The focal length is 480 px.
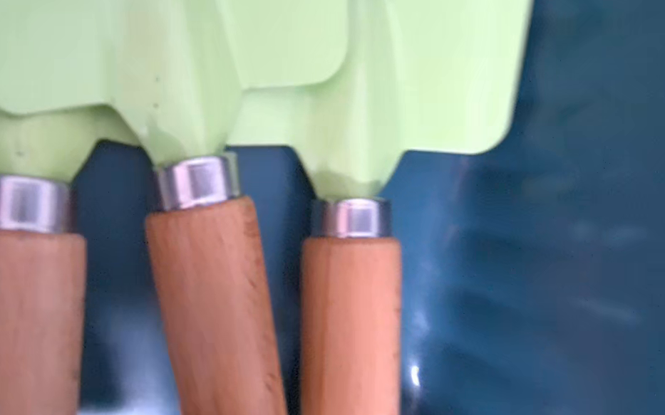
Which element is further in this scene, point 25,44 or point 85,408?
point 85,408

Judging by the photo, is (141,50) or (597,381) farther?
(597,381)

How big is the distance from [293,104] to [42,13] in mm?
50

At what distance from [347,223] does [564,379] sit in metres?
0.059

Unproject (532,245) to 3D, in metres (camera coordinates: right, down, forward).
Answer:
(0.045, 0.009, 0.124)

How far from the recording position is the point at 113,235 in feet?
0.312

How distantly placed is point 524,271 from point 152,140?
0.092 meters

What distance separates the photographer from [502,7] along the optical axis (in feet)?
0.395

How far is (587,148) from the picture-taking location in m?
0.115

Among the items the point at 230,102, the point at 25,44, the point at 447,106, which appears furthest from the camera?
the point at 447,106

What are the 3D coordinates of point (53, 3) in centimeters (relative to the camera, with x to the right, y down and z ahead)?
(-4.6, -3.2, 7.5)

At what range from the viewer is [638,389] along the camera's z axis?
107 millimetres

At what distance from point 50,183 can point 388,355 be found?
0.077m

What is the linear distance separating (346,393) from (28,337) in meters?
0.065

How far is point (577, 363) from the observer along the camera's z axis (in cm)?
11.6

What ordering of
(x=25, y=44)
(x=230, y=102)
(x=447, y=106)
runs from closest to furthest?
(x=25, y=44)
(x=230, y=102)
(x=447, y=106)

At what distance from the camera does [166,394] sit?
107 millimetres

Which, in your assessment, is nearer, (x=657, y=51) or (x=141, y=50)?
(x=141, y=50)

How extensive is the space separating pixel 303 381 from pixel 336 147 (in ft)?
0.161

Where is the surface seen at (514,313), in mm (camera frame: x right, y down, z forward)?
(43, 25, 127)

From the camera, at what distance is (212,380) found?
0.285 ft

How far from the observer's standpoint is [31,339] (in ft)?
0.218

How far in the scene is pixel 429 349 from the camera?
143 millimetres
